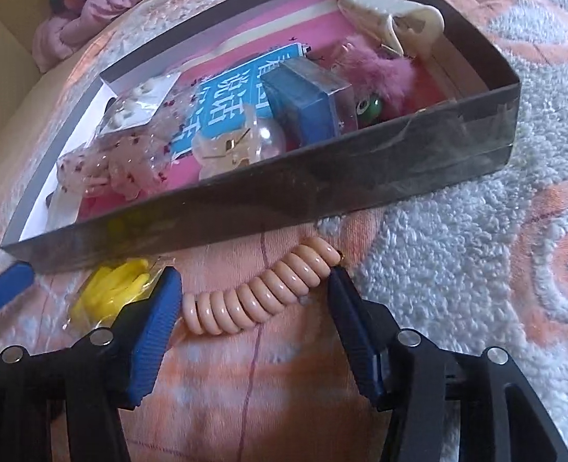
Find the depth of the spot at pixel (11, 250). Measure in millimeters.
164 mm
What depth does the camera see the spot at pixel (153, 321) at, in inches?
3.4 in
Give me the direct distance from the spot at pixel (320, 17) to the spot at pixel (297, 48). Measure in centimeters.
5.2 cm
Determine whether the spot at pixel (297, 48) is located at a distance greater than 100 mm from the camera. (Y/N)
Y
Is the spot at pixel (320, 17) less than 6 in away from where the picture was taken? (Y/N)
N
